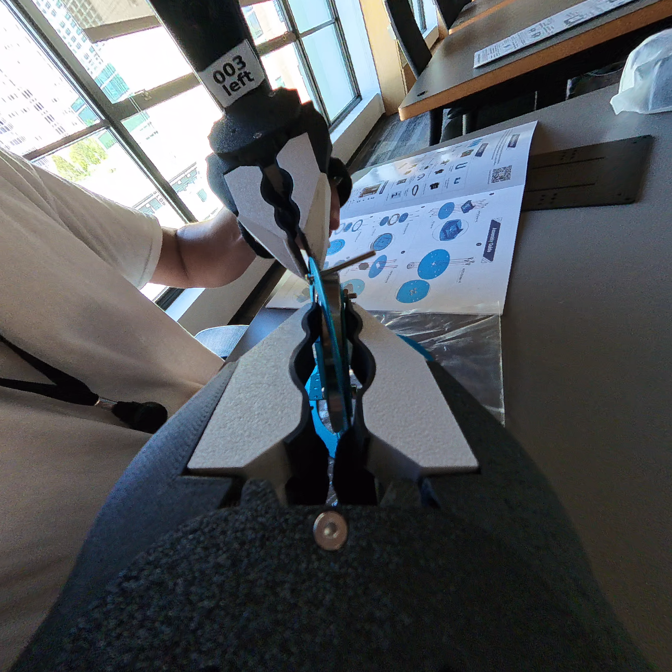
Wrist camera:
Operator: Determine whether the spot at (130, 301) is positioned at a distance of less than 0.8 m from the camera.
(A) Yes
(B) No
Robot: (A) Yes
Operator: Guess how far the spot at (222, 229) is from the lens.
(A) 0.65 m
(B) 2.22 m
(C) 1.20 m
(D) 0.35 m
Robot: (D) 0.35 m
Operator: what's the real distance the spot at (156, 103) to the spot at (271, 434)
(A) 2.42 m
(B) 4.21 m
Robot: (A) 2.42 m
